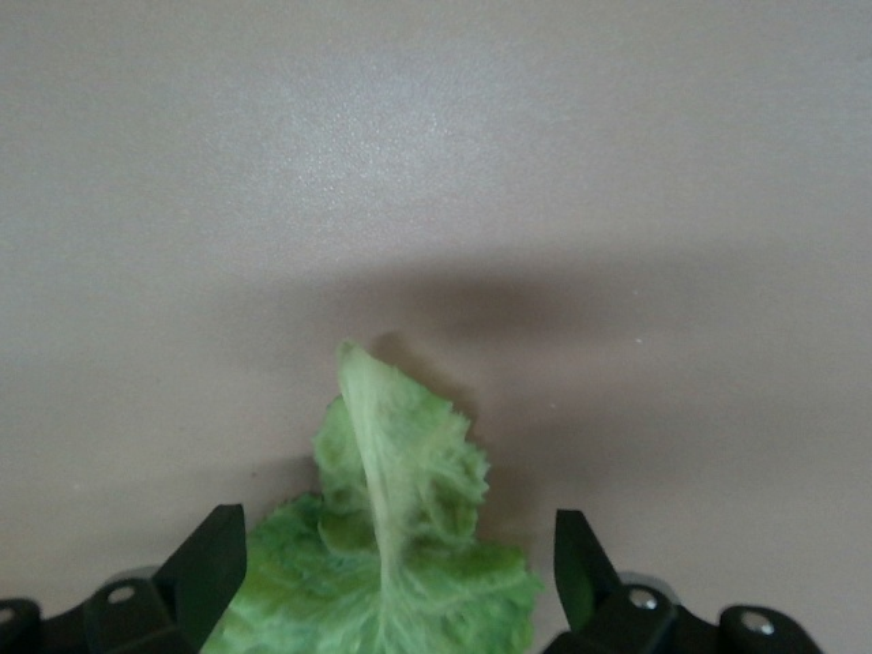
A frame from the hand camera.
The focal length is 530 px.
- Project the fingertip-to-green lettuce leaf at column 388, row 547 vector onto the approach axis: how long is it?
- Roughly 11 millimeters
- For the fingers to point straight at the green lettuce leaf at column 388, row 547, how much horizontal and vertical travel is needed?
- Left: 6 millimeters, down: 15 millimeters
